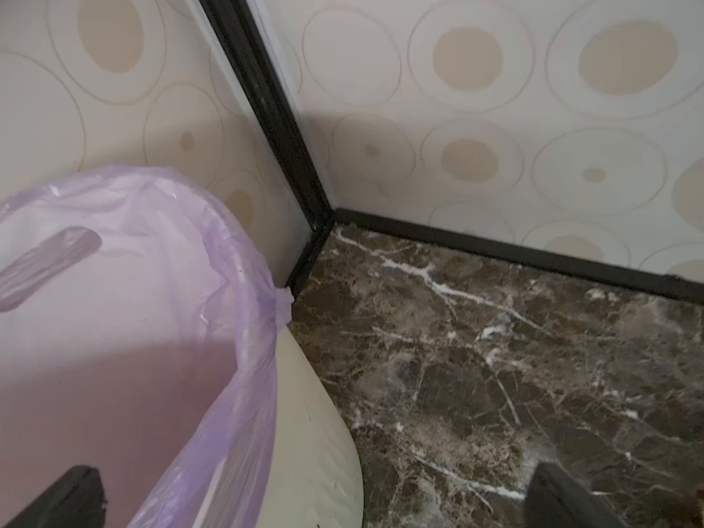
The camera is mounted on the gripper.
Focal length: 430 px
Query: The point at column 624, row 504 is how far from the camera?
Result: 36.3cm.
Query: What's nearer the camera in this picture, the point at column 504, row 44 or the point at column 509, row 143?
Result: The point at column 504, row 44.
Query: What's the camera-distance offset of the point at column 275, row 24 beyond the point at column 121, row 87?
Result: 7.5cm.
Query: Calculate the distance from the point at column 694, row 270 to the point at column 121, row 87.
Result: 55.9cm.
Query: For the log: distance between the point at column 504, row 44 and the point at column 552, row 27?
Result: 3.5cm.
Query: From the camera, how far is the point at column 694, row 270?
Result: 45.3cm.
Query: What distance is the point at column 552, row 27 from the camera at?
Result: 32.4cm.
